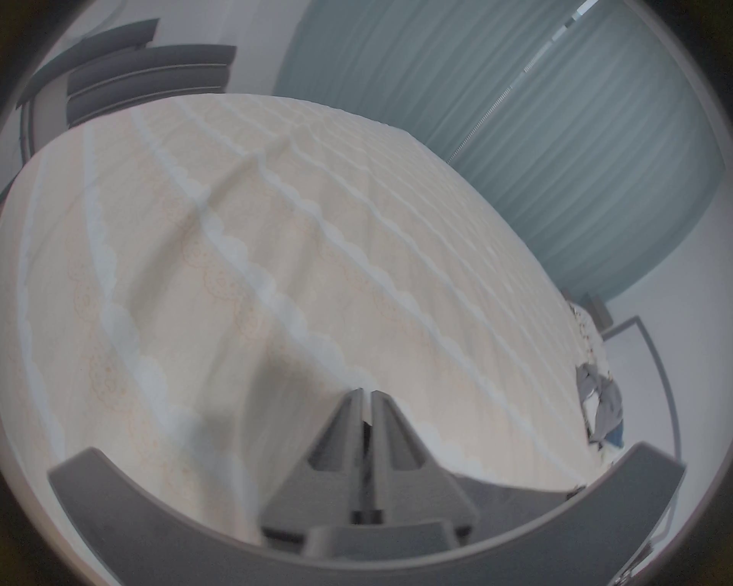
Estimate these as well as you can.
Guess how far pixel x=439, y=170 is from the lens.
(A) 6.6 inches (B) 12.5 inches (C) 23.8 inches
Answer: (C)
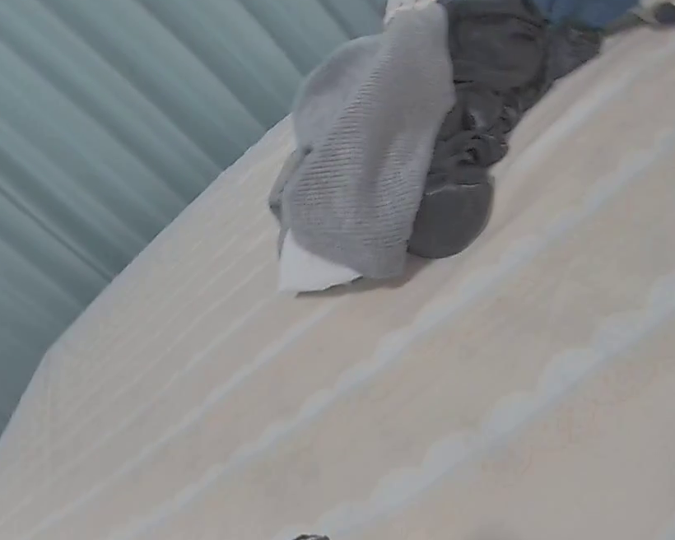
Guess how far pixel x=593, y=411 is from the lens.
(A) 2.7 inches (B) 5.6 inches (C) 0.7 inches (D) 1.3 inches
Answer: (B)
